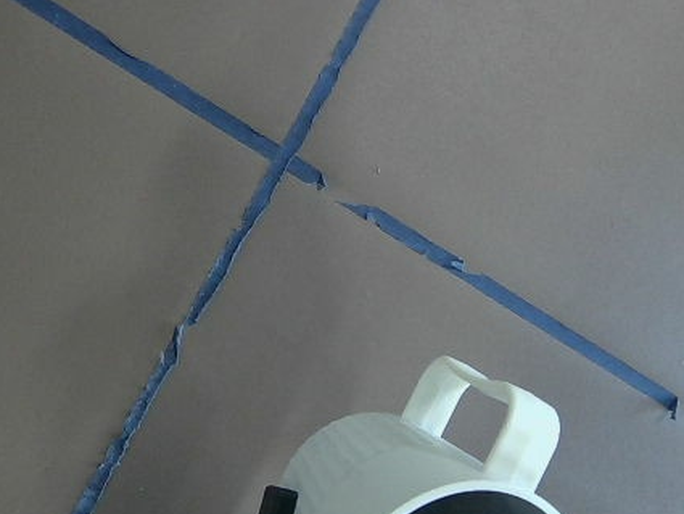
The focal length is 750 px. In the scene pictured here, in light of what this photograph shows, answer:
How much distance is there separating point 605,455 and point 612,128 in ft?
0.672

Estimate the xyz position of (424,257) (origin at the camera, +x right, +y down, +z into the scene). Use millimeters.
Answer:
(47, 0, 437)

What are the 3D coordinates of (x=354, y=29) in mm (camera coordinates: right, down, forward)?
(7, -125, 419)

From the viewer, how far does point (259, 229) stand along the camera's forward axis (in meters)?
0.406

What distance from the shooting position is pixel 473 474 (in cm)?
21.3

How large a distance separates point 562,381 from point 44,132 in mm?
332

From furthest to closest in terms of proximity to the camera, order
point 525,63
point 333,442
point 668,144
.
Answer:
point 668,144 → point 525,63 → point 333,442

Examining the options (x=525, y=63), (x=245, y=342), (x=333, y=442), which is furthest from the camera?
(x=525, y=63)

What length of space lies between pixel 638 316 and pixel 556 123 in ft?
0.440

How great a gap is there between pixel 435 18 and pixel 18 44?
225mm

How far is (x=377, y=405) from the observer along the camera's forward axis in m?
0.430

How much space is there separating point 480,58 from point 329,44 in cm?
9.2

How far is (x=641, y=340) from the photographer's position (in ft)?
1.591

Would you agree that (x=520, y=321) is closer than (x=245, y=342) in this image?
No

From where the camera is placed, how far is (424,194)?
0.435 meters

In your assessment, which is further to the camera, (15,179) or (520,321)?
(520,321)

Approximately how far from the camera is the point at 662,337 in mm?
490

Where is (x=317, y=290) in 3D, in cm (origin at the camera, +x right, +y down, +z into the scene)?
(-1.4, 1.9, 41.7)

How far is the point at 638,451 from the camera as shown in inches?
19.18

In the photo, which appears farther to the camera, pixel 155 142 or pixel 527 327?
pixel 527 327

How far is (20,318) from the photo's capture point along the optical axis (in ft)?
1.208

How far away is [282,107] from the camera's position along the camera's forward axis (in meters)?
0.408

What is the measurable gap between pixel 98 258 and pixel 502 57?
0.257 metres
